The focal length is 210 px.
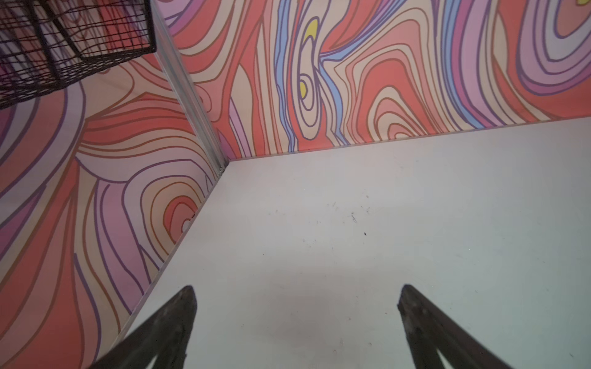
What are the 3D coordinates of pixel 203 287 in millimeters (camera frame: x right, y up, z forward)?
(-136, -143, 299)

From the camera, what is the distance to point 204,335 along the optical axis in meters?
0.251

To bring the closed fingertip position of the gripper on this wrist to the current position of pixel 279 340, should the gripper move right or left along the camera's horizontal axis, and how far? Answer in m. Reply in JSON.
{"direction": "left", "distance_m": 0.020}

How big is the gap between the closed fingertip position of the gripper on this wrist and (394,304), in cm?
19.2

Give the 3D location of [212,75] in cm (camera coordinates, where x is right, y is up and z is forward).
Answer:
(-19.8, 23.1, 48.0)

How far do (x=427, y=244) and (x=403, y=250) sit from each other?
3.2 cm

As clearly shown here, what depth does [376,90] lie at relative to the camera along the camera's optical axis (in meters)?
0.455

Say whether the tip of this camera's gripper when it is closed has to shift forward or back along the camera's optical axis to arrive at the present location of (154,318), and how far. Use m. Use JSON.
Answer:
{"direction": "back", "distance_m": 0.021}

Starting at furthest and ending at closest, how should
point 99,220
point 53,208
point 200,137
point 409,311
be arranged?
1. point 200,137
2. point 99,220
3. point 53,208
4. point 409,311

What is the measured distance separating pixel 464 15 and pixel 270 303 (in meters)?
0.549

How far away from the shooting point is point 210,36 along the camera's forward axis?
0.435 meters

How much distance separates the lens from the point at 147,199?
38.9 centimetres

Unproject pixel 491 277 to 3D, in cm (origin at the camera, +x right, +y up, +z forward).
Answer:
(21.8, -10.0, 23.1)

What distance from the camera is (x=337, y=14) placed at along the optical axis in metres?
0.392

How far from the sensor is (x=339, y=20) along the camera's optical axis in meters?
0.397

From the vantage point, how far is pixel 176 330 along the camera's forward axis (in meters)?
0.081

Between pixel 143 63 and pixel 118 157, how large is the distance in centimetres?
19.0

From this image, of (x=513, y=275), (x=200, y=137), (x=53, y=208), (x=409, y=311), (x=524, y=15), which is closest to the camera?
(x=409, y=311)

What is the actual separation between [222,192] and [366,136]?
36.6 cm

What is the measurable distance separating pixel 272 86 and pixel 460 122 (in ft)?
1.425

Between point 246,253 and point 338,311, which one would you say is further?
point 246,253

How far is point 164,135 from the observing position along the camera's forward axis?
1.436ft

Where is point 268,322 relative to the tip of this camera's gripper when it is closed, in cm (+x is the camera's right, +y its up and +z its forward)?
(-3.4, -10.6, 15.2)

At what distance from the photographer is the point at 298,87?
1.553 ft

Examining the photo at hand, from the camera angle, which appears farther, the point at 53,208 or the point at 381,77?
the point at 381,77

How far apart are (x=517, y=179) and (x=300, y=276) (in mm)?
362

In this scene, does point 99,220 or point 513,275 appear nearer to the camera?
point 513,275
